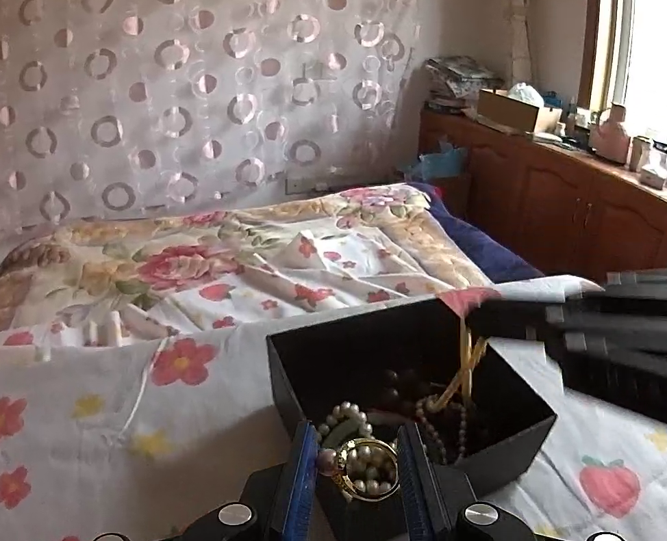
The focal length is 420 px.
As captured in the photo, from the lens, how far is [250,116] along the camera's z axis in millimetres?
1885

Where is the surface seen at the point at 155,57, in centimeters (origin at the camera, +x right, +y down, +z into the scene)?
(-79.0, -97.1, 158.2)

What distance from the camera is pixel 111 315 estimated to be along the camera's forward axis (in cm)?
80.5

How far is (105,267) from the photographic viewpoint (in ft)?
3.23

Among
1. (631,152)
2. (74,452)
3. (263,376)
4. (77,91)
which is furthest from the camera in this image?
(77,91)

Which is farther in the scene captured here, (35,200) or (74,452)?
(35,200)

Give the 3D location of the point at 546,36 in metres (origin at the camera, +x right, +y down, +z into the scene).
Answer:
(1.031, -1.228, 1.691)

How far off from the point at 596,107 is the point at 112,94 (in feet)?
7.17

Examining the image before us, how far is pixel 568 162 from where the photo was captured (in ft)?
4.47

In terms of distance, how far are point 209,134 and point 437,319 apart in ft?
5.99

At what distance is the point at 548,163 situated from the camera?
1.45 m

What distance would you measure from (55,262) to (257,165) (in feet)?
3.97

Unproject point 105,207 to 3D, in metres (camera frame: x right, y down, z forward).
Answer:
(-1.089, -0.332, 1.795)

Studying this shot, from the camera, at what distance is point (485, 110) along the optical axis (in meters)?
1.76

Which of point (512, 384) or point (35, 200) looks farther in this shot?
point (35, 200)

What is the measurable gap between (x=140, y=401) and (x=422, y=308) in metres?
0.21

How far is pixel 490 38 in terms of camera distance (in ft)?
6.42

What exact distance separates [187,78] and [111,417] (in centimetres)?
180.4

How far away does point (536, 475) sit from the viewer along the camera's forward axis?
220mm

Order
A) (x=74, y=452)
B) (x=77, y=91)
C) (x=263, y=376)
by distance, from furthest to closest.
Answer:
(x=77, y=91) → (x=263, y=376) → (x=74, y=452)

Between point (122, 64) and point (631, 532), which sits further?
point (122, 64)

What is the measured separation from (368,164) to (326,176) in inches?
9.06

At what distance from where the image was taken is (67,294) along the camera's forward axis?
33.97 inches
